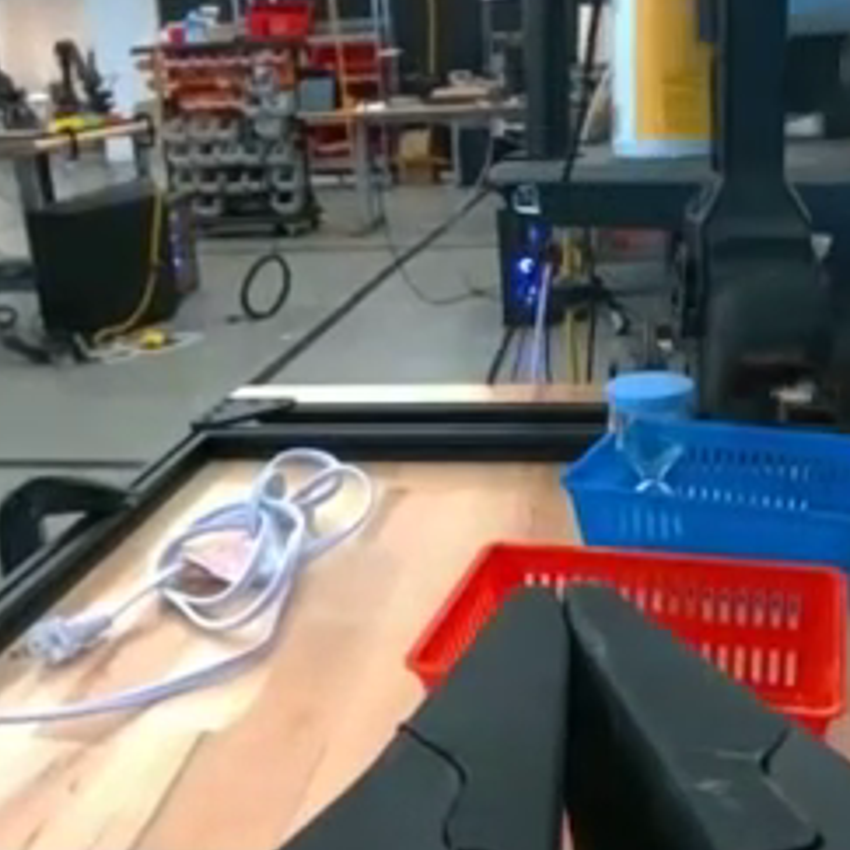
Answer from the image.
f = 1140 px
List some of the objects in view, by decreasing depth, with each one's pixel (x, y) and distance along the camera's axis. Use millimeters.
1. black box: [106, 257]; 4374 mm
2. red plastic basket: [774, 627]; 468 mm

